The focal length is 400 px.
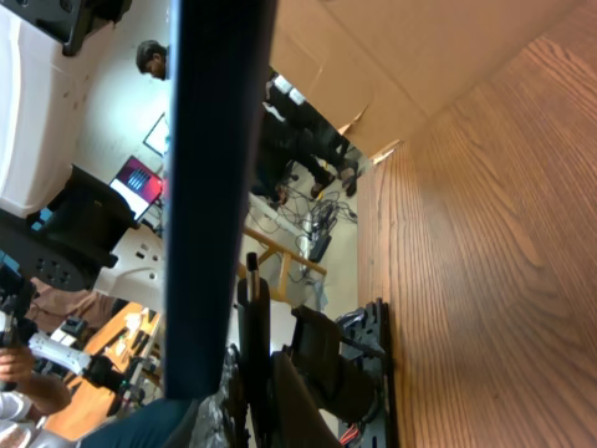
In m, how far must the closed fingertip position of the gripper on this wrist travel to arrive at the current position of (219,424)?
0.04

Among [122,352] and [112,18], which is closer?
[112,18]

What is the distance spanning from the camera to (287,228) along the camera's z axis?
10.759 ft

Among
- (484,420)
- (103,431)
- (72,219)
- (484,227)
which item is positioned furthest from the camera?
(103,431)

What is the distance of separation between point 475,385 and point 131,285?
357mm

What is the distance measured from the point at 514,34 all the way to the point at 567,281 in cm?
53.0

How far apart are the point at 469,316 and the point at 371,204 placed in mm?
382

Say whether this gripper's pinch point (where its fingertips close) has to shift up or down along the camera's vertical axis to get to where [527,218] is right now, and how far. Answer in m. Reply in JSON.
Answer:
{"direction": "up", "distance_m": 0.041}

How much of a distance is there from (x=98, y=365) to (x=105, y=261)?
3.941ft

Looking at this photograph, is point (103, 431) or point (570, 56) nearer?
point (570, 56)

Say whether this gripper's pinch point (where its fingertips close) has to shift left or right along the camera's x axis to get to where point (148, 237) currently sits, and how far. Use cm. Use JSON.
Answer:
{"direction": "left", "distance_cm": 13.4}

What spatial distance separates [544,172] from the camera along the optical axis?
0.54 meters

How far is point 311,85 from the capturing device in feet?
2.74

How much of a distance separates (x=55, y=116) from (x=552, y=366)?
1.513 ft

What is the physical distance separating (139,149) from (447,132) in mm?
2845

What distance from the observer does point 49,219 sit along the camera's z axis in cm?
32.1

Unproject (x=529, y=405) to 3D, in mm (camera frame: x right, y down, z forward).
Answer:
(206, 163, 379)

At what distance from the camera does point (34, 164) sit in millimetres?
281

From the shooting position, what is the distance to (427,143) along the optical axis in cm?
80.6

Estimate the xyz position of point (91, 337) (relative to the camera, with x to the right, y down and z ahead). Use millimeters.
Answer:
(-1279, 702, 2375)

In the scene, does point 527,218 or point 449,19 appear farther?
point 449,19

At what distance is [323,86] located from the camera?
83.3 centimetres

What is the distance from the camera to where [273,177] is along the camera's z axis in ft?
11.62

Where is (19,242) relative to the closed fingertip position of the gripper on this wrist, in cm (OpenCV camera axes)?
(-22.2, -2.0, 21.6)

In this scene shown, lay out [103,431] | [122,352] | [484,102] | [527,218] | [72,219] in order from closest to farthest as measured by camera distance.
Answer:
[72,219] < [527,218] < [484,102] < [103,431] < [122,352]

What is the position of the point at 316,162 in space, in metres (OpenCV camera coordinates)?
(0.146, -0.531, 3.492)

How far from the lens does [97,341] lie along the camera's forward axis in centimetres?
217.6
